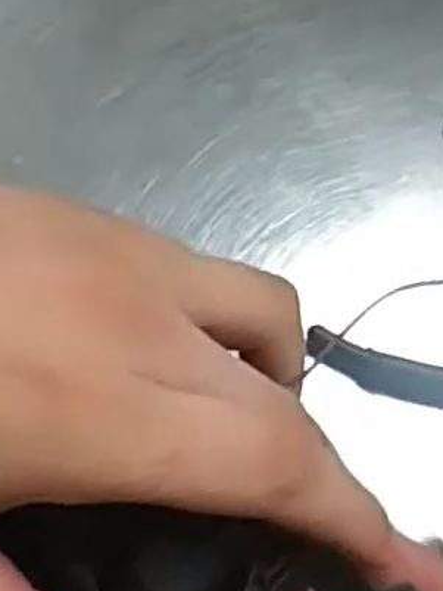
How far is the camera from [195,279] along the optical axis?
0.704ft

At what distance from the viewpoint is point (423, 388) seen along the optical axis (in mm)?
281

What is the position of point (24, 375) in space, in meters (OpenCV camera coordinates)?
(-0.040, 0.016, 0.184)

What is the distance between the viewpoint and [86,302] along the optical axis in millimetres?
193

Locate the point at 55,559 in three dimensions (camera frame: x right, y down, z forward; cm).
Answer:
(-4.0, 6.3, 21.7)

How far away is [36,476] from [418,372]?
135mm

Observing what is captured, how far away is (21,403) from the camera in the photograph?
7.18 inches

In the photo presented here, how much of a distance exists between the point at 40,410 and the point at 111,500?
0.025m

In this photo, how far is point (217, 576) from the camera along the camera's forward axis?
0.220 meters

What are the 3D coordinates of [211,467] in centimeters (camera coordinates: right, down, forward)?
(-0.2, 3.7, 19.2)

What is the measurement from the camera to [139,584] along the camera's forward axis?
0.718 ft

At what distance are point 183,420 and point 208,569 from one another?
0.162 feet

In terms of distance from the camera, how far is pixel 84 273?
7.82 inches

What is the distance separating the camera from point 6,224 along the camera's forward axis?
0.677 ft

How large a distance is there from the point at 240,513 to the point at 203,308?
49 mm

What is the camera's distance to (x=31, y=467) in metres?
0.184
